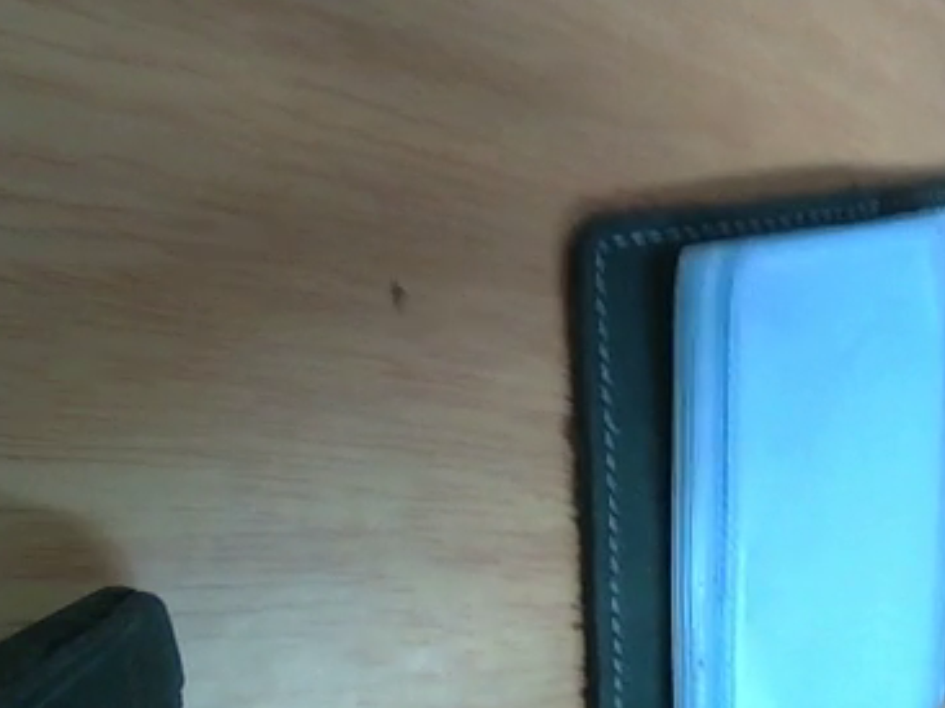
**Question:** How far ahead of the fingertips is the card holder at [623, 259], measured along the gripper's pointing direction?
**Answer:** 4.9 cm

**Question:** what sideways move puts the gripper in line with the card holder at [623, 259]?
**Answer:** left 0.1 cm

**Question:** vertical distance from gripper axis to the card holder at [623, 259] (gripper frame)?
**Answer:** up 1.8 cm

